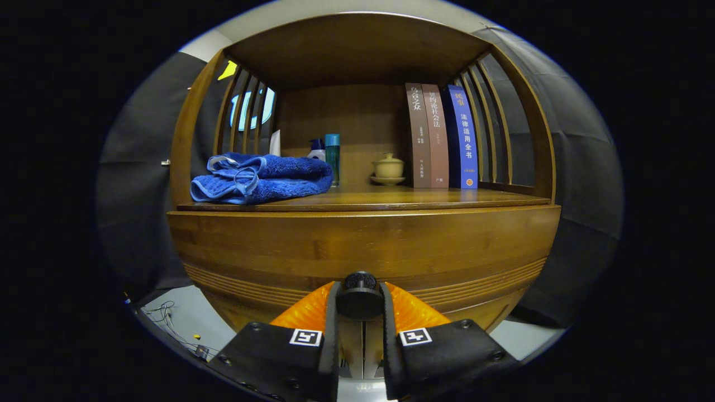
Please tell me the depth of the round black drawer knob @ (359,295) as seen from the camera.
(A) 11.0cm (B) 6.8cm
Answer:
A
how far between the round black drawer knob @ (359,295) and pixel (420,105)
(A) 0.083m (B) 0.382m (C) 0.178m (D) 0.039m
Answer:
B
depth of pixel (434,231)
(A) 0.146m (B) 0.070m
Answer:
A
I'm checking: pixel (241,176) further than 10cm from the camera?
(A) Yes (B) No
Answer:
A
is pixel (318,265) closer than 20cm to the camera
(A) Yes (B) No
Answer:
A
